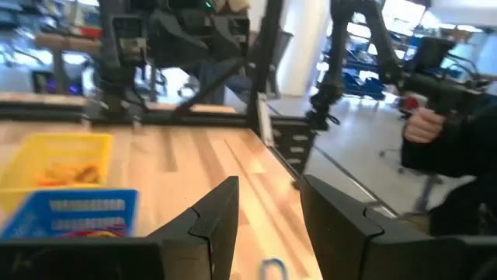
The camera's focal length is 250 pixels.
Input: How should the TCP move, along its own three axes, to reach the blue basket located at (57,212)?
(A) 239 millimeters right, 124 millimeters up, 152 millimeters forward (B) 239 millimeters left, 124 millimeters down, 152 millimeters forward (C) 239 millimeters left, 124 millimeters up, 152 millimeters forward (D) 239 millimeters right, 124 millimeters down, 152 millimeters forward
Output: B
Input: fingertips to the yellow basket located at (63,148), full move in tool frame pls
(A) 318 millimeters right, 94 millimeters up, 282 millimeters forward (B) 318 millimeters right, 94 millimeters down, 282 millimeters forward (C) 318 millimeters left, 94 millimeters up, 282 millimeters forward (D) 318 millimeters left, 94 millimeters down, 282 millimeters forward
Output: D
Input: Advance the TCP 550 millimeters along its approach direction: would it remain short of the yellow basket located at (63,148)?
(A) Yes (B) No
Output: B
